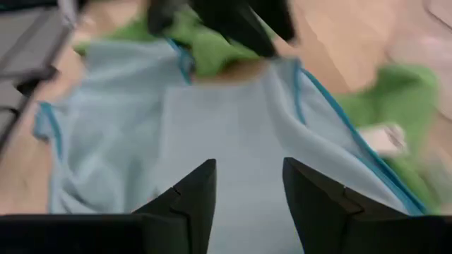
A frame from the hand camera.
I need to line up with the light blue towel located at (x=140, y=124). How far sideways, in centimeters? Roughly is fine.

Best guess: 10 centimeters to the left.

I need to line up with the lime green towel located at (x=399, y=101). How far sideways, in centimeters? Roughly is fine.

Best guess: 16 centimeters to the right.

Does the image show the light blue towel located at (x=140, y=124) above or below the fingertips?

The light blue towel located at (x=140, y=124) appears above the fingertips in the image.

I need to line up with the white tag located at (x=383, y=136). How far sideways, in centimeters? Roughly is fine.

Best guess: 11 centimeters to the right.

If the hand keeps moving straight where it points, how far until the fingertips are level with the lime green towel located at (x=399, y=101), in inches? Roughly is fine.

5 inches forward.

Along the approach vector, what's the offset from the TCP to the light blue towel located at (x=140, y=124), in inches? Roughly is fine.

Roughly 5 inches.

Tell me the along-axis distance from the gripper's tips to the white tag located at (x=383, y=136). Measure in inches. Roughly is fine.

Around 3 inches forward.

